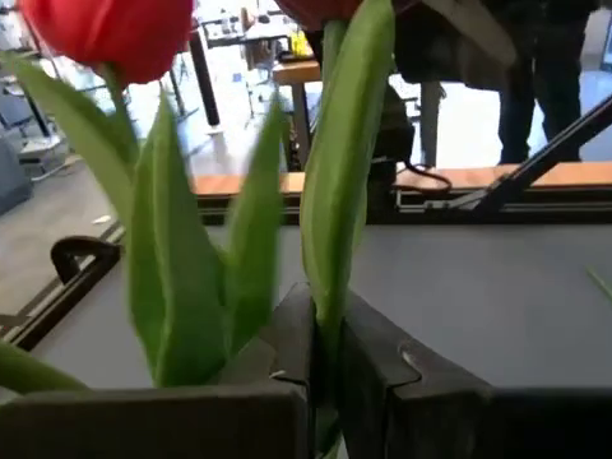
**Question:** Need the closer of the point at (256, 69) and the point at (337, 236) to the camera.
**Answer:** the point at (337, 236)

**Question:** How far back is the point at (32, 142) relative to the point at (147, 384), as seen by the camera?
**Answer:** 3391 millimeters

**Question:** Does the camera see the point at (207, 116) at a greater distance than the point at (376, 35)? Return a boolean.
**Answer:** true

**Question:** Where along the depth axis is the point at (490, 270), counting from the camera?
**Answer:** 470 millimeters

**Question:** Please determine how far apart the point at (376, 35) and the point at (256, 69) are.
**Answer:** 4471 millimeters

